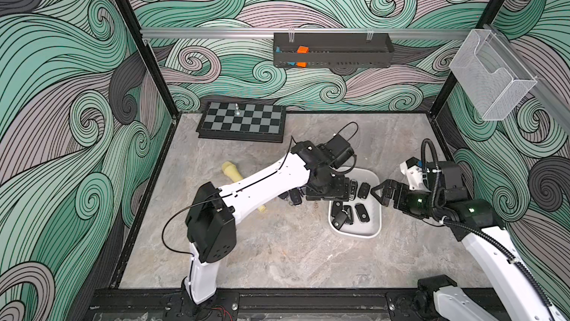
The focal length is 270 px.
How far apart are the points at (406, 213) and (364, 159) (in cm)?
41.0
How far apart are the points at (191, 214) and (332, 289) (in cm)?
50.6
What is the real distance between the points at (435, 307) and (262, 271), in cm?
45.7
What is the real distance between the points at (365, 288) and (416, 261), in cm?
18.0
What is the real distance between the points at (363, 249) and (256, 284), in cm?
34.3
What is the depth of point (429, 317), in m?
0.69
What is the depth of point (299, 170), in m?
0.55
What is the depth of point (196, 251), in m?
0.52
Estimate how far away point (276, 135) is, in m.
1.12
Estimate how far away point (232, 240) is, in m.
0.49
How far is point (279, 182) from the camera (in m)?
0.52
